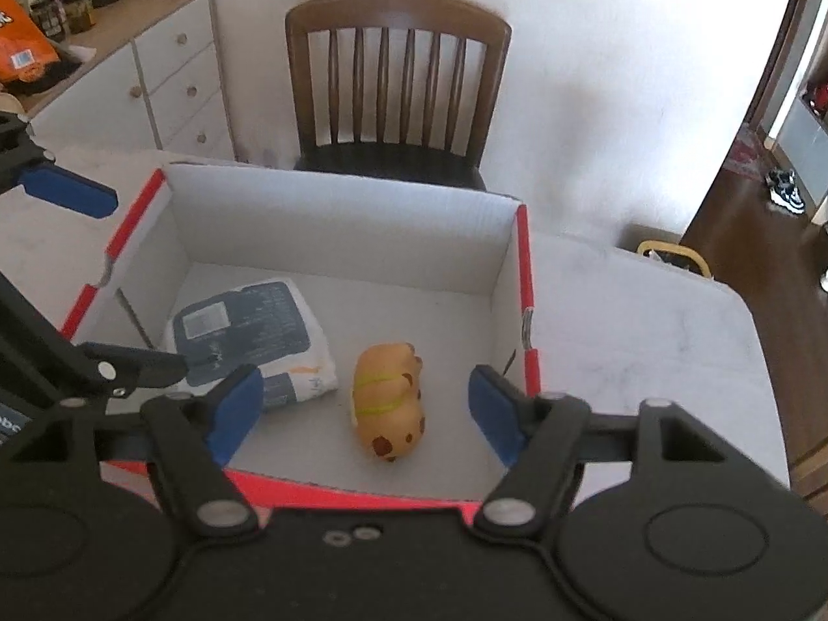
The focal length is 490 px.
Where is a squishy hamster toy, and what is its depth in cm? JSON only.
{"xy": [386, 405], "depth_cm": 29.8}
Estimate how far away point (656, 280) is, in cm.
42.5
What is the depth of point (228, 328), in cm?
32.5
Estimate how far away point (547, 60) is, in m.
0.935
